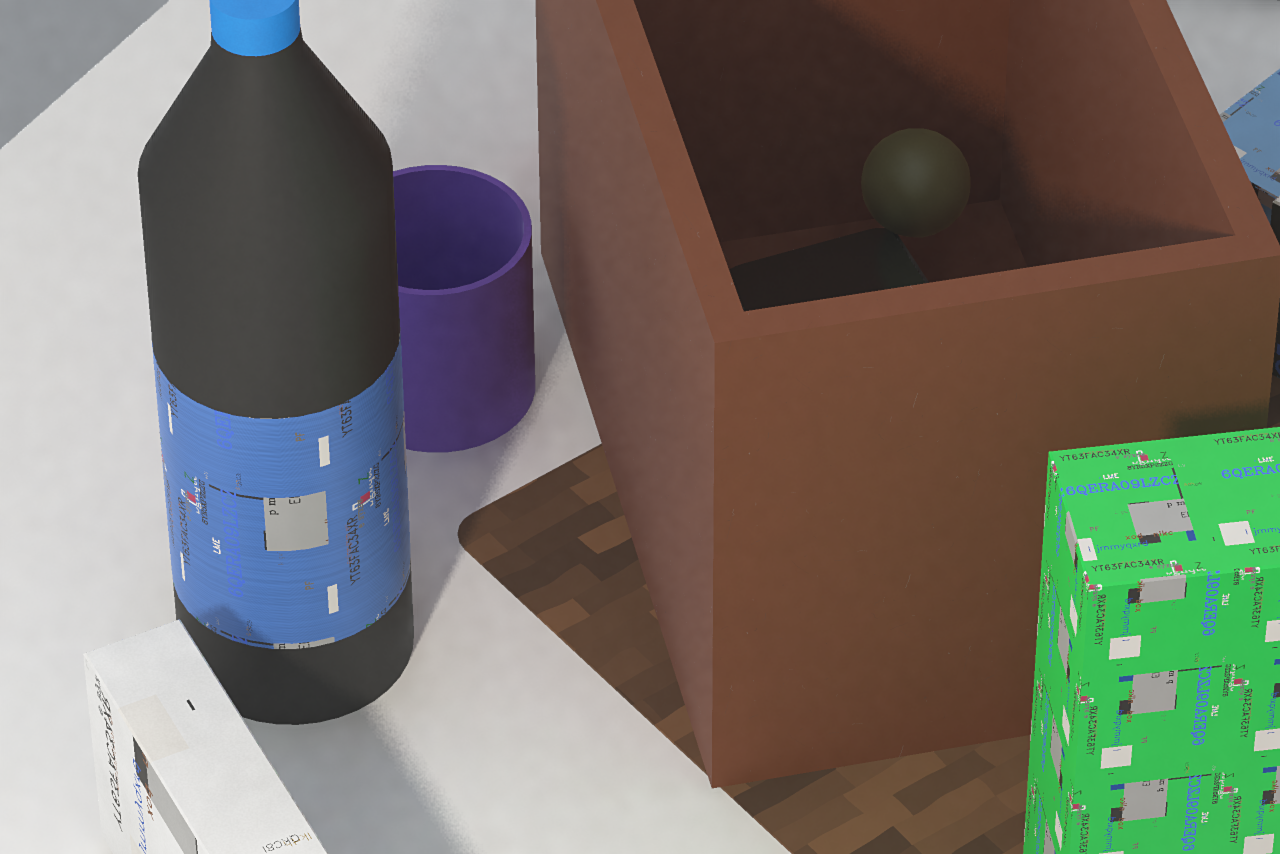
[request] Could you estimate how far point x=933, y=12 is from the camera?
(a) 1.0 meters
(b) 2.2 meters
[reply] (b)
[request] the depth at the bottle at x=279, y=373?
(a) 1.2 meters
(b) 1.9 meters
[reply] (b)
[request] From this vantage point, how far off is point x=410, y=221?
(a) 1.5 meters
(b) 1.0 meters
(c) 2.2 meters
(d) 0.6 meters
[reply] (c)
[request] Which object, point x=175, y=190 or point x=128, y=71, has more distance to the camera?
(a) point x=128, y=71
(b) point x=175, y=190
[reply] (a)
